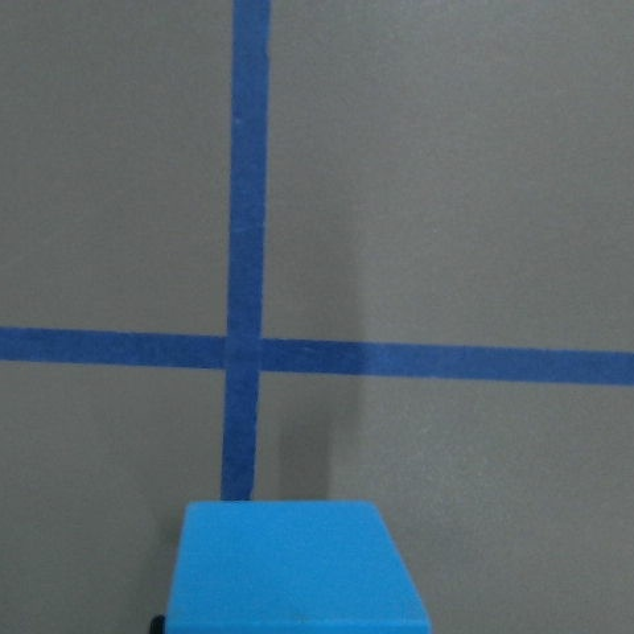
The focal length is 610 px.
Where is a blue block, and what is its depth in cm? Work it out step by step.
Pixel: (264, 567)
Edges: (176, 567), (404, 567)
Size in pixels = 404 - 176 = 228 px
Actual size: about 4.7 cm
Distance from the camera = focal length * actual size / size in pixels = 610 * 4.7 / 228 = 12.6 cm
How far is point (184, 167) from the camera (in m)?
0.17
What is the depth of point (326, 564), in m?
0.13
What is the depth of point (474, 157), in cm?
16.8
